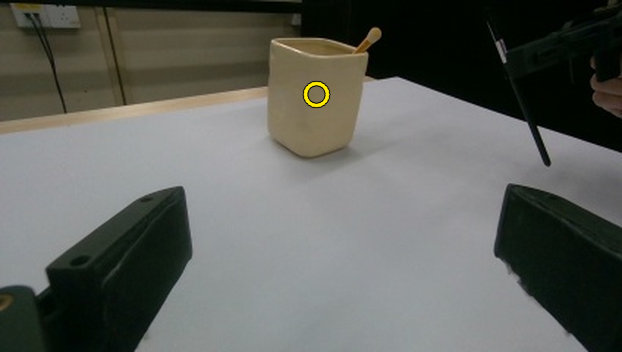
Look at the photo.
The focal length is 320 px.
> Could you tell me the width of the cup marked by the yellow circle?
0.098 m
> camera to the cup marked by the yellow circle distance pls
0.304 m
